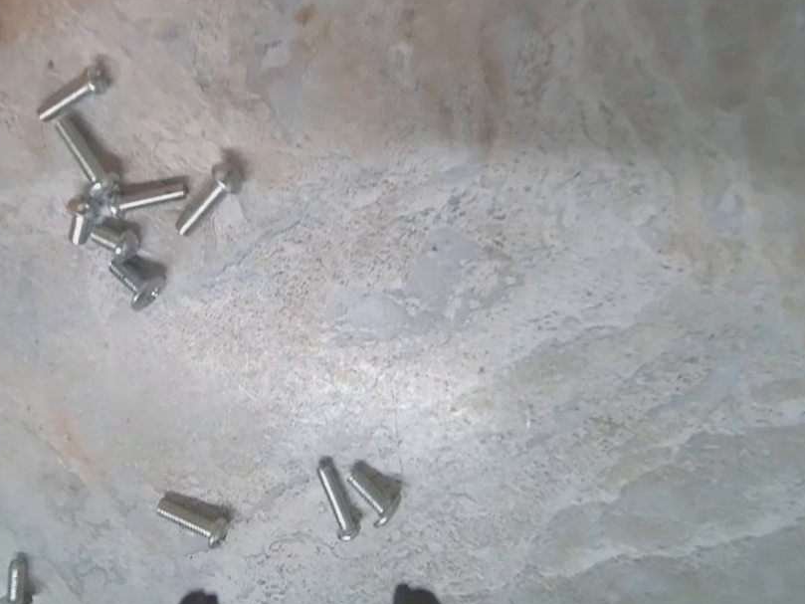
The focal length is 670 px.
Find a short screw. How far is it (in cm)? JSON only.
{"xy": [185, 511], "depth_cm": 21.7}
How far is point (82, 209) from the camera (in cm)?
19.5
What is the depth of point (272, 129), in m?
0.185
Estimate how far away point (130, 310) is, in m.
0.209
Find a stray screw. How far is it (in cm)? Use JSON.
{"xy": [324, 470], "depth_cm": 20.4}
